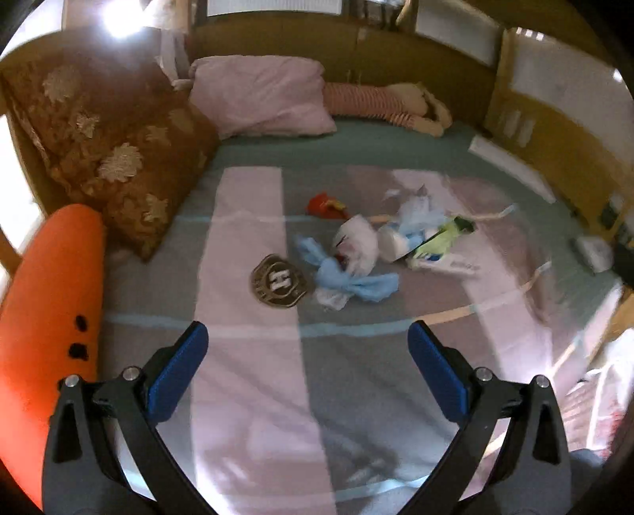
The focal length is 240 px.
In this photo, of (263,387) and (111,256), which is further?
(111,256)

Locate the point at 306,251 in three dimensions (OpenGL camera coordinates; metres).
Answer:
(-0.002, 0.005, -0.330)

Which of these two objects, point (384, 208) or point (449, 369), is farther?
point (384, 208)

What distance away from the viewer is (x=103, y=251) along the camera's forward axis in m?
0.28

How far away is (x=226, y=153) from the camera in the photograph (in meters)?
0.59

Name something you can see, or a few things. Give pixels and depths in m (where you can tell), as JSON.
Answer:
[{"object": "brown cushion", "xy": [106, 146]}, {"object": "bed", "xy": [253, 396], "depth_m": 0.217}, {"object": "glossy gold-brown foil wrapper", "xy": [277, 281], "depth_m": 0.320}]

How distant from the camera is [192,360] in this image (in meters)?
0.09

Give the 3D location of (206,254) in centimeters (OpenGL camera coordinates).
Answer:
(-15.1, 0.1, -34.3)

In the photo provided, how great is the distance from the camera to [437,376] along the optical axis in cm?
7.6

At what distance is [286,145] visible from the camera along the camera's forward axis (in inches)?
24.86

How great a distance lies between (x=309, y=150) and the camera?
612 mm

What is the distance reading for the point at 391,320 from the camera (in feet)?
0.95

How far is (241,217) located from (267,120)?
40.9 cm

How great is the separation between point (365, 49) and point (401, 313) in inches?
52.07

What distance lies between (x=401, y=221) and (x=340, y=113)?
2.386ft

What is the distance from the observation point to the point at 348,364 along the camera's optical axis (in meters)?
0.25

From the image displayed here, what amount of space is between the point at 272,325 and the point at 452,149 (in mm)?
940

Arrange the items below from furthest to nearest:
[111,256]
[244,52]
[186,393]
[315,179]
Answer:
[244,52]
[315,179]
[111,256]
[186,393]
